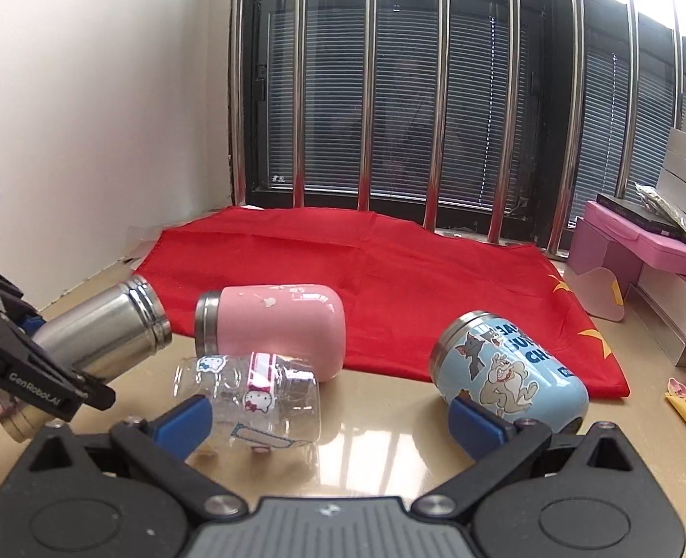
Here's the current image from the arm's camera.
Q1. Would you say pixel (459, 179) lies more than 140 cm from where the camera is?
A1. No.

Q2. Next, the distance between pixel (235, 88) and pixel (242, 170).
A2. Somewhere around 17.8 cm.

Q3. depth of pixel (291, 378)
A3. Around 22.4 cm.

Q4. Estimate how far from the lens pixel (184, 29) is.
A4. I'd estimate 59.4 cm.

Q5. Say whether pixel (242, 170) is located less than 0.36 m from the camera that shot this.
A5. No.

